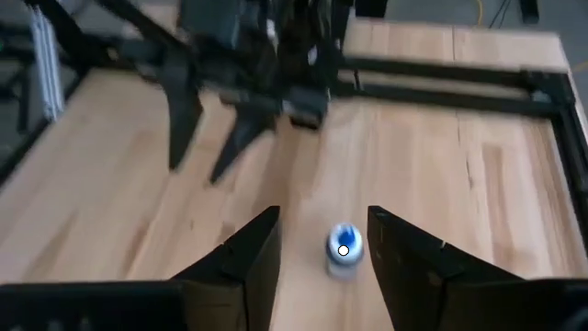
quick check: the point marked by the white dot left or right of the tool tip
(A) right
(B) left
(A)
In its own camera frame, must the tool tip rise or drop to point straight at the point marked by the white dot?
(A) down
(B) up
(A)
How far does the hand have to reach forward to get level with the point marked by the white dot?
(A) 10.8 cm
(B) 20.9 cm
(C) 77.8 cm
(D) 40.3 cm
(A)
